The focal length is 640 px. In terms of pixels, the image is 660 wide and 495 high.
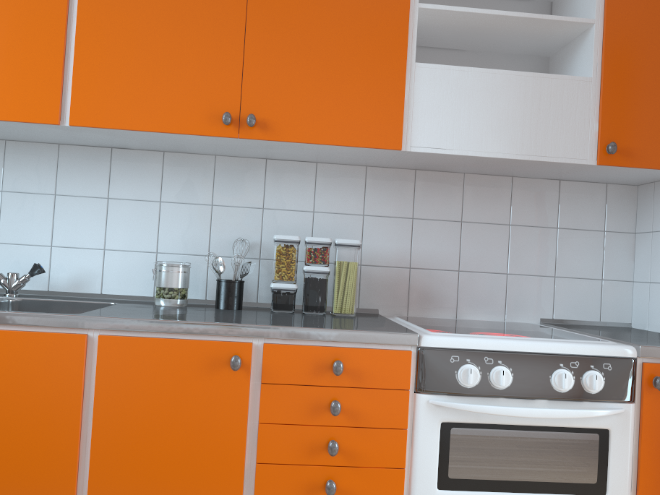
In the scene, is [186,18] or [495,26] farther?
[495,26]

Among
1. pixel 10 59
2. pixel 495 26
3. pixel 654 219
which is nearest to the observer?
pixel 10 59

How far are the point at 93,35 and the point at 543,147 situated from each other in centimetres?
147

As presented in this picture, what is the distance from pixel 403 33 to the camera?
206cm

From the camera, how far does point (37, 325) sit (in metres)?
1.64

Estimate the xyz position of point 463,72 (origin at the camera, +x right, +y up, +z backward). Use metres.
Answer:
(0.43, 0.57, -2.08)

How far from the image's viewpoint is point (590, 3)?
216 cm

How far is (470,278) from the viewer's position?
95.4 inches

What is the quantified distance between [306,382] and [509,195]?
3.92ft

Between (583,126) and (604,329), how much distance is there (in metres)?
0.72

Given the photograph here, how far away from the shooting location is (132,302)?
2205mm

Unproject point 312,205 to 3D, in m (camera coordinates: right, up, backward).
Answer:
(-0.06, 0.16, -2.38)

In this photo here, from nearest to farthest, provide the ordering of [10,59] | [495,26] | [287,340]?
[287,340]
[10,59]
[495,26]

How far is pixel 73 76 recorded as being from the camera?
196 centimetres

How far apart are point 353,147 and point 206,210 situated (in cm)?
63

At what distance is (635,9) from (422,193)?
925 millimetres

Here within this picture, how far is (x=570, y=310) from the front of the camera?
2.45 m

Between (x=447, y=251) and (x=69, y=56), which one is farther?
(x=447, y=251)

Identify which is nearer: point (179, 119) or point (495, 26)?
point (179, 119)

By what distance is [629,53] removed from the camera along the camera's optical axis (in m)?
2.12

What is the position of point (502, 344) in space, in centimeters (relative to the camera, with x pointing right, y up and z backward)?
(47, -26, -174)

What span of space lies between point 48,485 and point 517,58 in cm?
213

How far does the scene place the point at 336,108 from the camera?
2030mm
